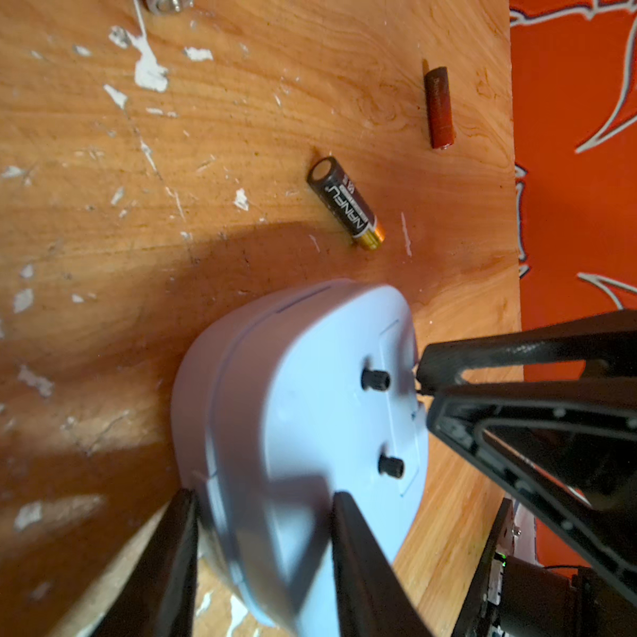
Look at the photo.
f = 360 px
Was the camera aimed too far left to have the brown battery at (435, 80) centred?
yes
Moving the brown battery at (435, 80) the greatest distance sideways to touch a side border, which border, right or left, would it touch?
left
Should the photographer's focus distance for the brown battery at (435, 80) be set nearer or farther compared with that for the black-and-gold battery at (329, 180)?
farther
